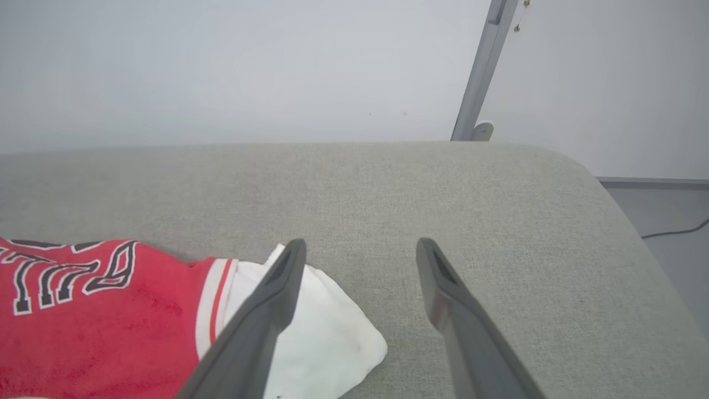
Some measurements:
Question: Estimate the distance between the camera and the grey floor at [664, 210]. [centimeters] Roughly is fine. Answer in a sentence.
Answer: Relative to the camera, the grey floor at [664, 210] sits at a depth of 71 cm.

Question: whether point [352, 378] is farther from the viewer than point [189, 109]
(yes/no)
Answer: No

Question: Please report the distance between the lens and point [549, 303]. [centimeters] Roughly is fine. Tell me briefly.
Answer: Looking through the camera, point [549, 303] is about 23 cm away.

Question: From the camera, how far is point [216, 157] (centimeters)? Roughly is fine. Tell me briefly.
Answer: Looking through the camera, point [216, 157] is about 36 cm away.

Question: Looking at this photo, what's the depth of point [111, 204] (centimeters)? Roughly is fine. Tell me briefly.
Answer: Looking through the camera, point [111, 204] is about 30 cm away.

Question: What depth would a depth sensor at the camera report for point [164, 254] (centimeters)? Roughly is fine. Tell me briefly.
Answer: From the lens, point [164, 254] is about 24 cm away.

